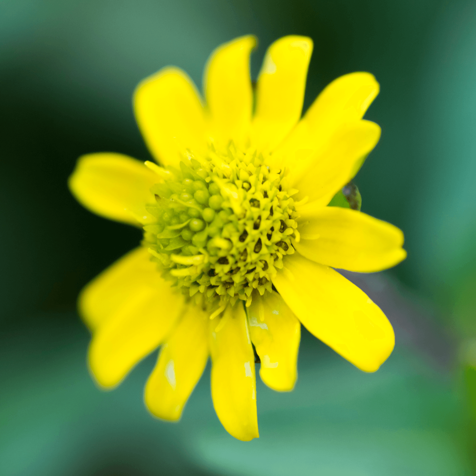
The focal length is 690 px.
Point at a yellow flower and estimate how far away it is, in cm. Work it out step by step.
Location: (237, 233)
Endpoints: (177, 419), (289, 36)
Span in pixels = sqrt((289 - 177)^2 + (419 - 36)^2) = 399 px
True span ≈ 2.1 cm
Depth = focal length * true span / span in pixels = 690 * 2.1 / 399 = 3.6 cm
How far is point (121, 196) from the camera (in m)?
0.042
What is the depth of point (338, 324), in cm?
3.3
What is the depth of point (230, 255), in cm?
3.5
